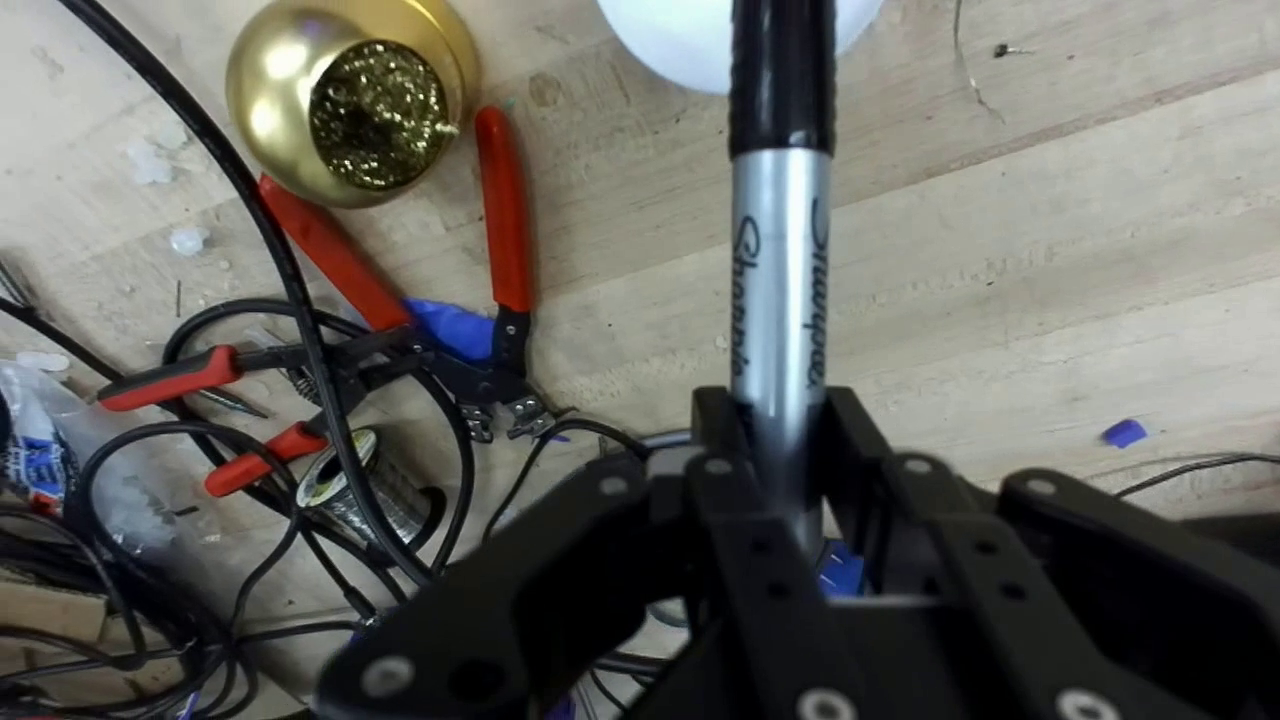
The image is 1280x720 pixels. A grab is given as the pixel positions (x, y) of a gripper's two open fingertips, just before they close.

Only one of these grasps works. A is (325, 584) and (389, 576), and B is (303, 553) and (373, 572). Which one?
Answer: A

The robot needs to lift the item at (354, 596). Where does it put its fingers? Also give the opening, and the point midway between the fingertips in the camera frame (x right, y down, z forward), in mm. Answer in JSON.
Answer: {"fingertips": [[311, 574], [384, 569]], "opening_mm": 50, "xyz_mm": [-186, 133, 464]}

